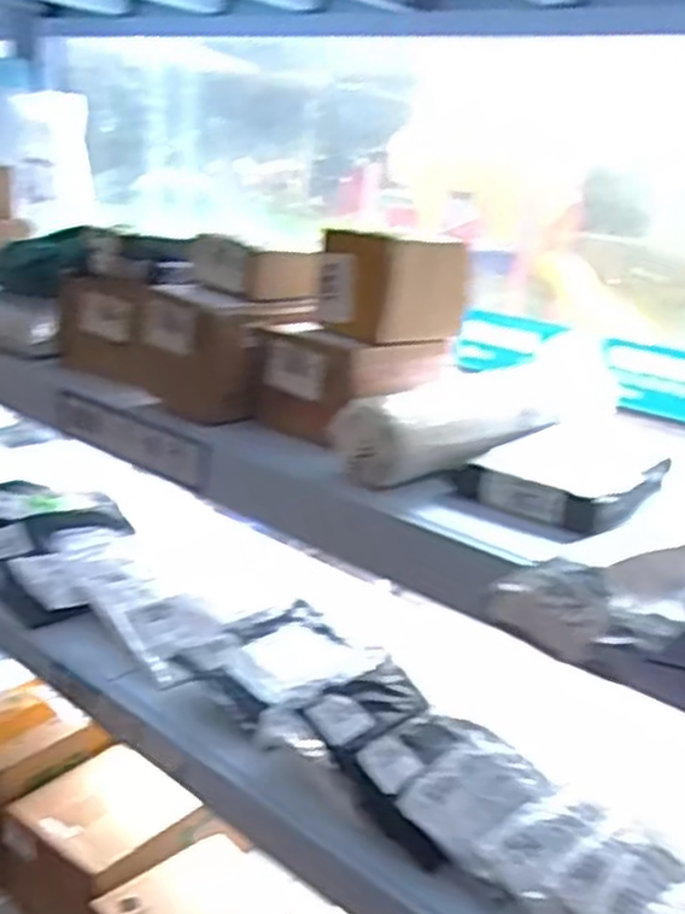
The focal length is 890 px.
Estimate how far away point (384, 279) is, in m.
0.748
